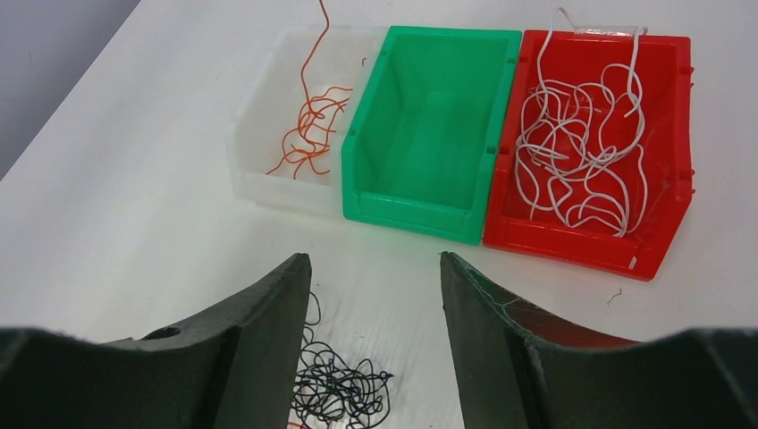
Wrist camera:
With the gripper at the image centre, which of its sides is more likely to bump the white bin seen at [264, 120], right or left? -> left
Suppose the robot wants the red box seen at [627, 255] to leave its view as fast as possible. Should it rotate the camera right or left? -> left
